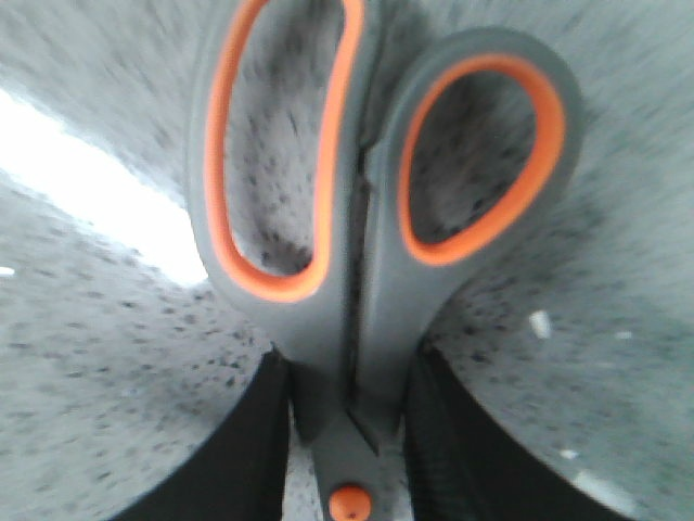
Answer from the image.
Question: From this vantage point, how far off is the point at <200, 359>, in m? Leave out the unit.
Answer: 0.138

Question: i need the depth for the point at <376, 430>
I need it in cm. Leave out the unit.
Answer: 12.1

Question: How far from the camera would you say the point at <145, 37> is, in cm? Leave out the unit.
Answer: 12.2

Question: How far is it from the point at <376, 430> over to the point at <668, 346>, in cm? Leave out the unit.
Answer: 8.9

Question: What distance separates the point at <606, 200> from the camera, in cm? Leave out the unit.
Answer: 14.1

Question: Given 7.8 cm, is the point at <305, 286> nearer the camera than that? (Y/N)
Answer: N

